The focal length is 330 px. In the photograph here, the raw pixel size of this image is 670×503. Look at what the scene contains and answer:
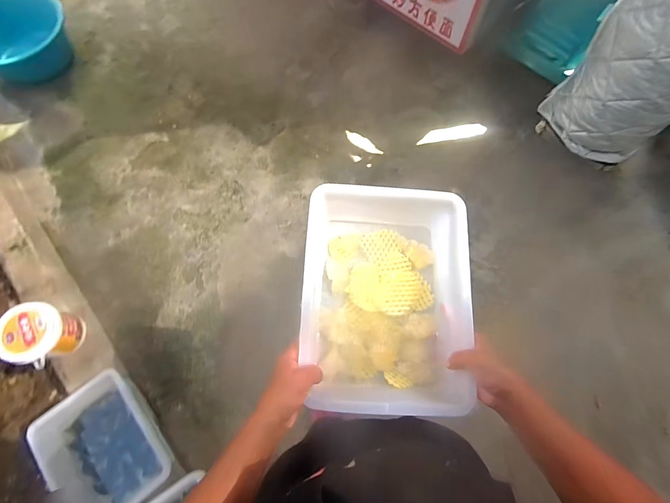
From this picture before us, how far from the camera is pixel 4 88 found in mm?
1689

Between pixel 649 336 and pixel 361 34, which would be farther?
pixel 361 34

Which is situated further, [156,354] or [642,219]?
[642,219]

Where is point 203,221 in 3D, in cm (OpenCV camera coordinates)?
(-56.2, -12.7, 141.7)

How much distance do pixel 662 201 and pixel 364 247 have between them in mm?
1759

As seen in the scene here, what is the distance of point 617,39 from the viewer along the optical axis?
0.96 meters

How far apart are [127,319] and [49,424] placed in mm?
391

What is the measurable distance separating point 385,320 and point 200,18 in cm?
211.2

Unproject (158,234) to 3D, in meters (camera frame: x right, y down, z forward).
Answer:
(-0.738, -0.072, 1.385)

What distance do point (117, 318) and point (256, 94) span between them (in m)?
1.21

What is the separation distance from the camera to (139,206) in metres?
1.44

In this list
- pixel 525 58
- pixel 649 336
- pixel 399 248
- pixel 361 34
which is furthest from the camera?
pixel 361 34

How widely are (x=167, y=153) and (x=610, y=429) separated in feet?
6.98

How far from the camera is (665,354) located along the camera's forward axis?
4.000 ft

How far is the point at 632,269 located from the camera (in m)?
1.47

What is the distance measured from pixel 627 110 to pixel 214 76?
1726 mm

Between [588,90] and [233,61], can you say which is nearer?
[588,90]

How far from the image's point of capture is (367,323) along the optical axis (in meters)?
0.52

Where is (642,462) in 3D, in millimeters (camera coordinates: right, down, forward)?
(1114, 764, 1201)

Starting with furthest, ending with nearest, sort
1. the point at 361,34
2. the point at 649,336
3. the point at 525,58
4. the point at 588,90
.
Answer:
the point at 361,34 → the point at 525,58 → the point at 649,336 → the point at 588,90

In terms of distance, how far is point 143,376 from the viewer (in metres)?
1.19

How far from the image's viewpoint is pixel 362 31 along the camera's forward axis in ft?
5.56

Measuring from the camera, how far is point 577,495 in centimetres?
34.6
